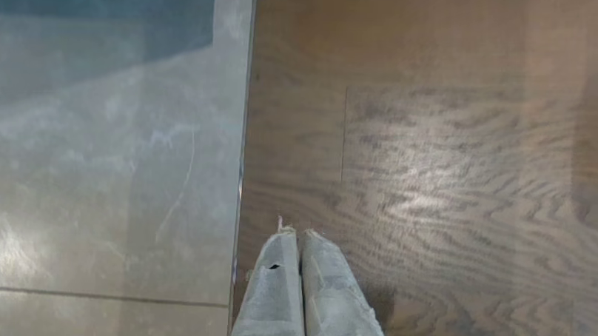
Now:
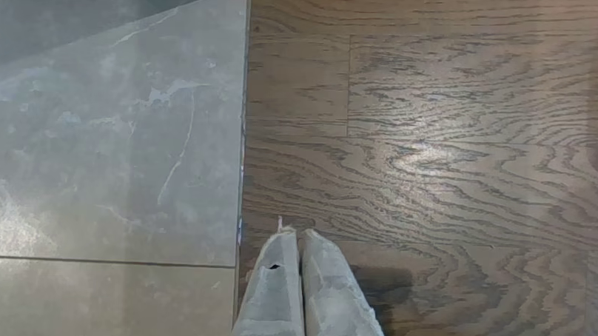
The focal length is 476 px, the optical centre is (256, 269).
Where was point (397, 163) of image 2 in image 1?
[389, 209]
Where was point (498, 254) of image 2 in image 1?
[486, 301]
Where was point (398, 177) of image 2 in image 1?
[390, 223]
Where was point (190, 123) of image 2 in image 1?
[190, 164]
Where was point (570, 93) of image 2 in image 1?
[555, 148]
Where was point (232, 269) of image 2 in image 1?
[226, 308]
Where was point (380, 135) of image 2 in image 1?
[373, 182]
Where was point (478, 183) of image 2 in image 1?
[467, 231]
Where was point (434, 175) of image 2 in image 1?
[424, 222]
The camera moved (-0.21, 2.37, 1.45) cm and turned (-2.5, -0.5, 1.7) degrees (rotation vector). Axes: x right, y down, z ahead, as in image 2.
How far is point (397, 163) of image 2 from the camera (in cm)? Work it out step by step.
Same point in image 1: (389, 209)
Lens distortion: small
Without the rotation = (389, 209) rotated by (2.5, 0.5, -1.7) degrees = (392, 184)
Disparity in y = 184 - 163 = 21 px
Pixels from centre = 184 - 269 = -85 px
Depth = (focal length * move down - pixels from centre * move ahead) / disparity = (476 * 2.37 - (-85) * 1.45) / 21 = (1128.12 - (-123.25)) / 21 = 1251.37 / 21 = 59.6 cm
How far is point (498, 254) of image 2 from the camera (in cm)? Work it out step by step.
Same point in image 1: (486, 301)
Lens distortion: small
Without the rotation = (486, 301) rotated by (2.5, 0.5, -1.7) degrees = (491, 273)
Disparity in y = 273 - 254 = 19 px
Pixels from centre = 273 - 269 = 4 px
Depth = (focal length * move down - pixels from centre * move ahead) / disparity = (476 * 2.37 - 4 * 1.45) / 19 = (1128.12 - 5.8) / 19 = 1122.32 / 19 = 59.1 cm
